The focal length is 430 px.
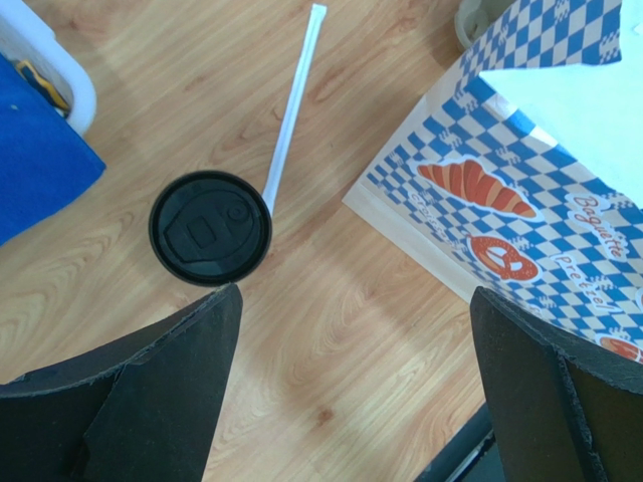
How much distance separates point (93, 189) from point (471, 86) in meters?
0.359

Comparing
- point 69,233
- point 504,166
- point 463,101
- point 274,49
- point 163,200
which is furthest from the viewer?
point 274,49

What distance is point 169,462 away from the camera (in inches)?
3.81

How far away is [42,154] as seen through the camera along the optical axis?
30.0cm

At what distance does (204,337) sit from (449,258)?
0.945 feet

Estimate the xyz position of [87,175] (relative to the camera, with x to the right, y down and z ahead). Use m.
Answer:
(-0.160, -0.045, 0.312)

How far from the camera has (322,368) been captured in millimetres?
430

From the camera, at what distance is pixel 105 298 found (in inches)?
16.10

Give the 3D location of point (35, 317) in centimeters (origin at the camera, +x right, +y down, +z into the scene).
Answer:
(-25.0, 6.8, 40.0)

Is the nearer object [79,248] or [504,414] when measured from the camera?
[504,414]

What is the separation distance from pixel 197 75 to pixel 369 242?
235mm

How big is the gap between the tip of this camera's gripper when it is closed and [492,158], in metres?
0.119

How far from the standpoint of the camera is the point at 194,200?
1.060 ft

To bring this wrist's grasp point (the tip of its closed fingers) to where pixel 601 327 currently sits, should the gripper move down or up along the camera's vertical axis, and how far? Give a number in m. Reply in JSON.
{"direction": "down", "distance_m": 0.040}

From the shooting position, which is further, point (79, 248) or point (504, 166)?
point (79, 248)

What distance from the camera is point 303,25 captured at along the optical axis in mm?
451

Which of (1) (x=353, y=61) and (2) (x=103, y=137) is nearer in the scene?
(2) (x=103, y=137)

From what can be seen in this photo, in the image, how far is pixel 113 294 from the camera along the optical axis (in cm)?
41.0

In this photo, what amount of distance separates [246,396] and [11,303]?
0.723 ft

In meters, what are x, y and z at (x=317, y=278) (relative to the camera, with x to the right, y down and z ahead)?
(-0.003, 0.038, 0.436)

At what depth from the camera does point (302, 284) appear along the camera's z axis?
43.3 cm

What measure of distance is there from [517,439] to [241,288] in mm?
347

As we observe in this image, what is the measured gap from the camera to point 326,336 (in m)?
0.433

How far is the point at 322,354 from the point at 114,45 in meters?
0.356

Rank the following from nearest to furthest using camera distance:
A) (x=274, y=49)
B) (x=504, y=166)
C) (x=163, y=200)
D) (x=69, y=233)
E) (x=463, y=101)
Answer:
(x=463, y=101) < (x=504, y=166) < (x=163, y=200) < (x=69, y=233) < (x=274, y=49)

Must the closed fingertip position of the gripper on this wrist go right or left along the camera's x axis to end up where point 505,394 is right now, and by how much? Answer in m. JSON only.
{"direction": "right", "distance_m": 0.037}

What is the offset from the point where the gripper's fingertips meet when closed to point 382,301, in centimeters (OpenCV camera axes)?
(5.1, 4.3, 29.4)
